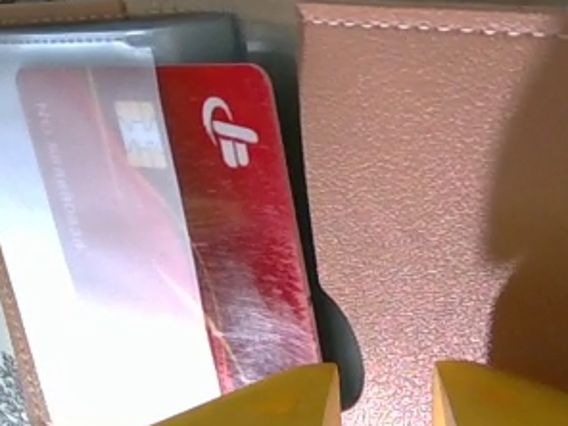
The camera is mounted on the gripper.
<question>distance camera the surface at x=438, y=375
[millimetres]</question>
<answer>87mm</answer>
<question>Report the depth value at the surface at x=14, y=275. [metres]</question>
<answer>0.167m</answer>
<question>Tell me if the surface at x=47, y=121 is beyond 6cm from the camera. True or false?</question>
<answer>true</answer>
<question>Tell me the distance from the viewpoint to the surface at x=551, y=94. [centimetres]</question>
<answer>8.0cm</answer>
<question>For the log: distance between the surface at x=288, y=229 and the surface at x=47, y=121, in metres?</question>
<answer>0.050m</answer>
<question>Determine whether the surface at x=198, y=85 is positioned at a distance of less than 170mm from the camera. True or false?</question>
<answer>true</answer>
